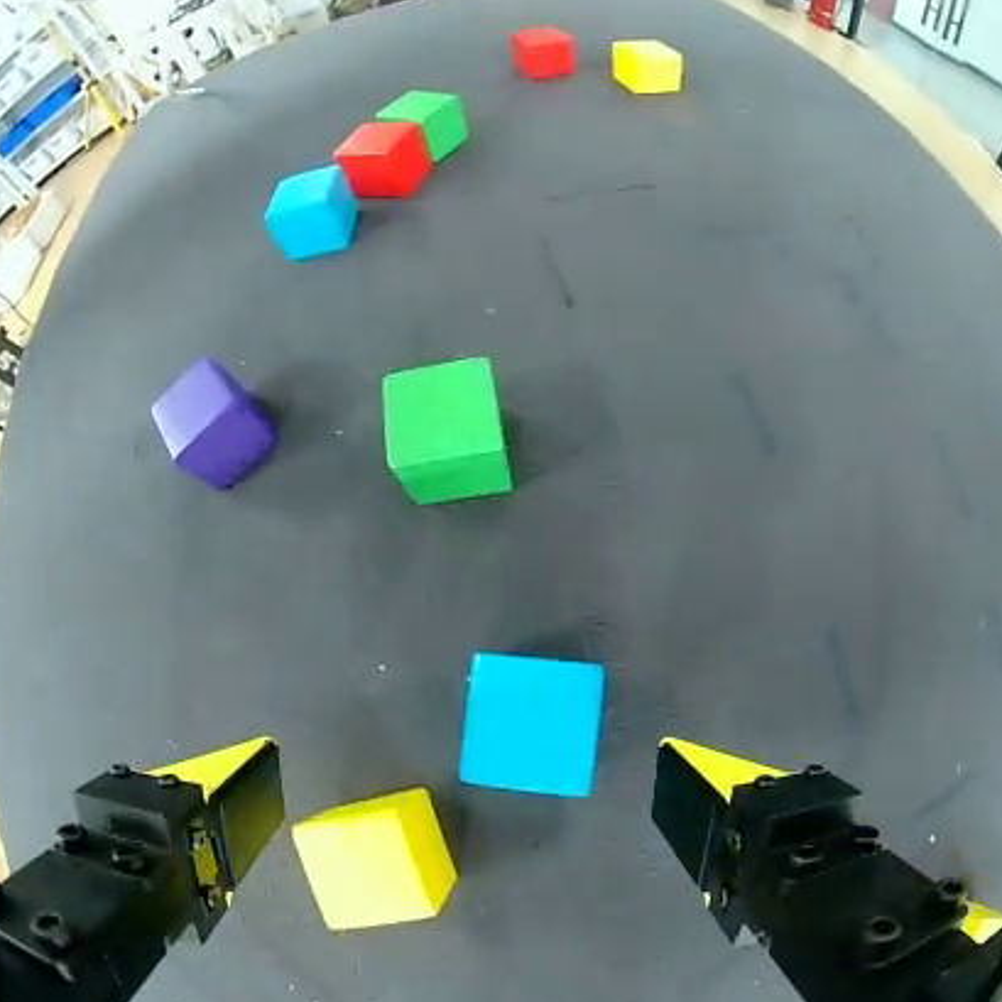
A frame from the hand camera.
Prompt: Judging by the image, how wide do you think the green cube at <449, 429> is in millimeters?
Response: The green cube at <449, 429> measures 31 millimeters across.

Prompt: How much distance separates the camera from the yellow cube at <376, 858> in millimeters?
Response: The camera sees the yellow cube at <376, 858> at a depth of 107 millimeters.

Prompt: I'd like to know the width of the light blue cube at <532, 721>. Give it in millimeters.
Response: A grasp on the light blue cube at <532, 721> requires a jaw opening of about 31 millimeters.

